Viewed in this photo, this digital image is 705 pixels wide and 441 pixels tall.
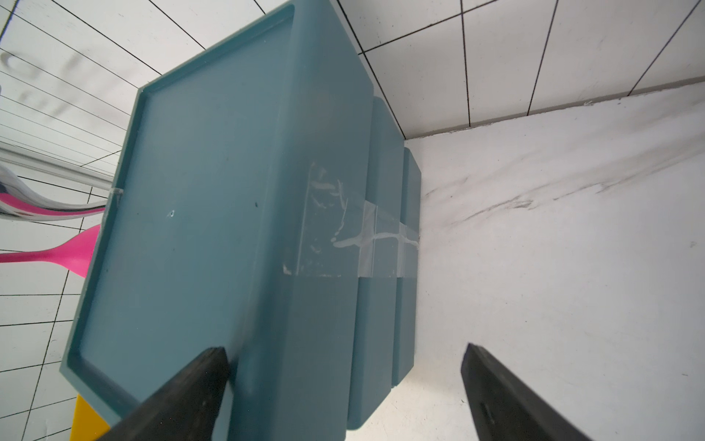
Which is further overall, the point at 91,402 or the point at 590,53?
the point at 590,53

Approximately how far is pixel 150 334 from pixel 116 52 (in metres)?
0.27

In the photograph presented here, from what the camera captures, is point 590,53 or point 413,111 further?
point 413,111

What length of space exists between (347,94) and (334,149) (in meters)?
0.04

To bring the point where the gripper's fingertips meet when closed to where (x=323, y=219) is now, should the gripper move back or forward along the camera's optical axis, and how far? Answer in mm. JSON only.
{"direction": "forward", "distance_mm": 20}

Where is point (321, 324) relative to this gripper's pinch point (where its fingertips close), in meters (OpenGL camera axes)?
(-0.011, 0.007, -0.017)

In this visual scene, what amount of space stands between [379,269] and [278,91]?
118mm

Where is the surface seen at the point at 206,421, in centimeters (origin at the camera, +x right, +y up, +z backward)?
(-4.6, -6.2, -8.2)

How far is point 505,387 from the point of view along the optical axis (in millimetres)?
73

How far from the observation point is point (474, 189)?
27.7 cm

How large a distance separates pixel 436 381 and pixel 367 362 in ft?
0.49

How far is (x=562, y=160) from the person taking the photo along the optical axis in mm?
244

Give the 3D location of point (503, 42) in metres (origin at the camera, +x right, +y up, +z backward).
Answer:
(0.133, 0.138, -0.204)

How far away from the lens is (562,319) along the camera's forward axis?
21.8 cm

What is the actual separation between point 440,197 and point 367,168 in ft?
0.54

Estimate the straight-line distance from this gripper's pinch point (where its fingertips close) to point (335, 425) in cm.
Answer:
5.0

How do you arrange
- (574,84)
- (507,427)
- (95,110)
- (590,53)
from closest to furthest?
(507,427) → (590,53) → (574,84) → (95,110)

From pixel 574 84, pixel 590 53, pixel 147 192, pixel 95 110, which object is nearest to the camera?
pixel 147 192

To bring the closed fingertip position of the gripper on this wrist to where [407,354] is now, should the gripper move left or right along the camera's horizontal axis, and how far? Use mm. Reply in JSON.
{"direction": "right", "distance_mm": 61}

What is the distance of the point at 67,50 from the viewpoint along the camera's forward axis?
25.2 cm

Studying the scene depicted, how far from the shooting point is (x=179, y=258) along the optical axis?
0.441ft

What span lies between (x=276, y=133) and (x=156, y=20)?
8.15 inches

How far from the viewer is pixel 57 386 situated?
1.799ft

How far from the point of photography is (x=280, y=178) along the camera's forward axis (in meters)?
0.10

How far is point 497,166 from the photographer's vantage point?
27.1 centimetres

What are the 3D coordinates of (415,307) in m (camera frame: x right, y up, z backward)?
(0.080, -0.090, -0.274)

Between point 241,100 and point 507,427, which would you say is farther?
point 241,100
